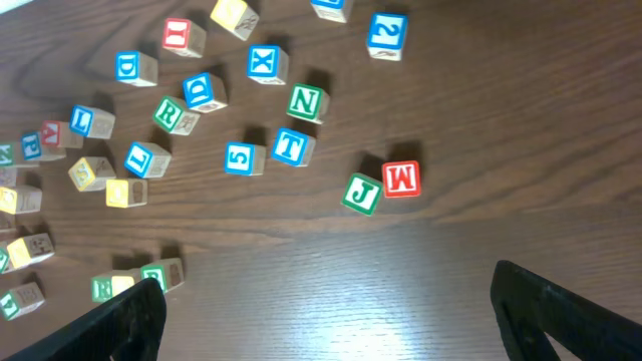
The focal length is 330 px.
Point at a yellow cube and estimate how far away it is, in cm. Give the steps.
Pixel: (125, 190)
Opposite edges: (126, 179), (126, 207)
Size in the image = 207 − 179 = 28 px
Real size ≈ 3.0 cm
Depth = focal length × real size ÷ size in the image = 330 × 3.0 ÷ 28 = 35.4 cm
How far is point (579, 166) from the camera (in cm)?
27.2
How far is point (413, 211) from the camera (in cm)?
30.9
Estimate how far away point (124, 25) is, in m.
0.39
